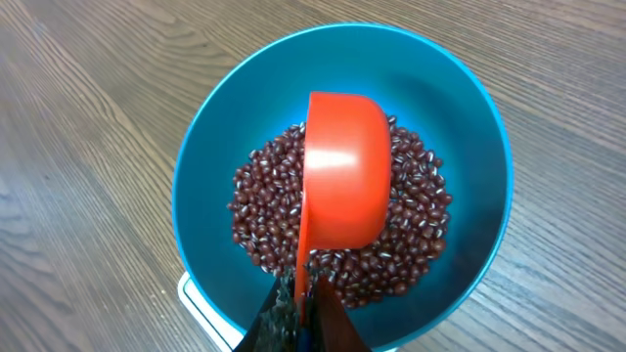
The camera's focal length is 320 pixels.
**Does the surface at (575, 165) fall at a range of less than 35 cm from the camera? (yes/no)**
Yes.

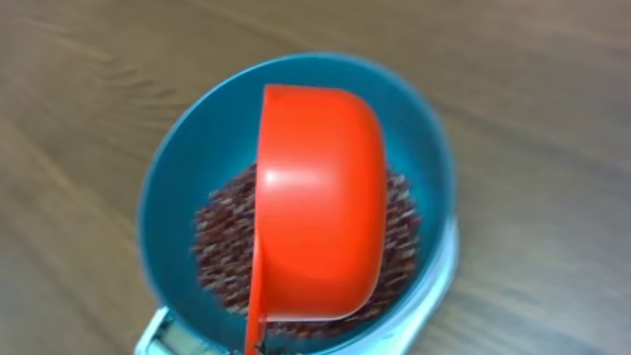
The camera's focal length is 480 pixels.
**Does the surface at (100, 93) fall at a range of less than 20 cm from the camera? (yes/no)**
No.

